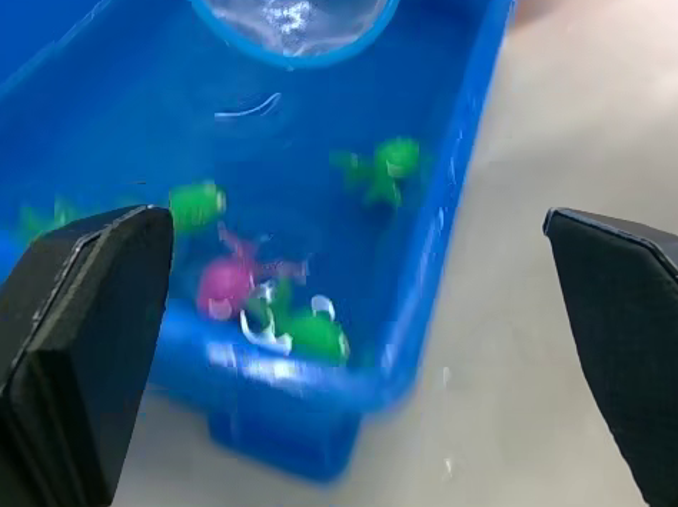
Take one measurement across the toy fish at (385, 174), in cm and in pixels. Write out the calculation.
Actual span ≈ 2.9 cm
Edge pixels: (349, 185), (418, 166)
Apparent span = √((418 - 349)² + (185 - 166)²) = 72 px
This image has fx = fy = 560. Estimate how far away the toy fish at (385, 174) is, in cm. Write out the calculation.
Distance = focal length · actual span / apparent span = 560 · 2.9 / 72 = 22.6 cm
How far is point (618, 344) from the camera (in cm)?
7.9
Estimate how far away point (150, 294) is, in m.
0.086
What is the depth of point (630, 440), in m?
0.077
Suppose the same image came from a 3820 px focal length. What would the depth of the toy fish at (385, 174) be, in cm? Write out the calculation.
Distance = focal length · actual span / apparent span = 3820 · 2.9 / 72 = 153.9 cm
